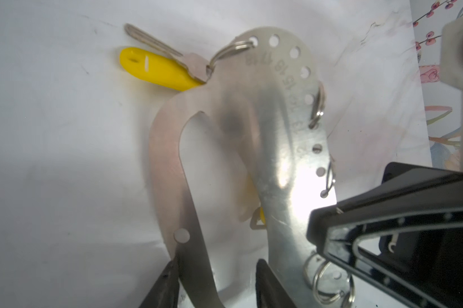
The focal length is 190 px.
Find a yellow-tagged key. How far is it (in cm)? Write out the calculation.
Position in the image: (150, 67)
Endpoints: (156, 83), (164, 57)
Size in pixels = sqrt((164 - 156)^2 + (83 - 57)^2) = 27 px
Actual size: about 1.3 cm
Distance from the camera = focal length * actual size / size in pixels = 190 * 1.3 / 27 = 9.1 cm
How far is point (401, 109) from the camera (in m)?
0.361
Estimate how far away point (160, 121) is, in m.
0.100
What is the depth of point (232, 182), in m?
0.125
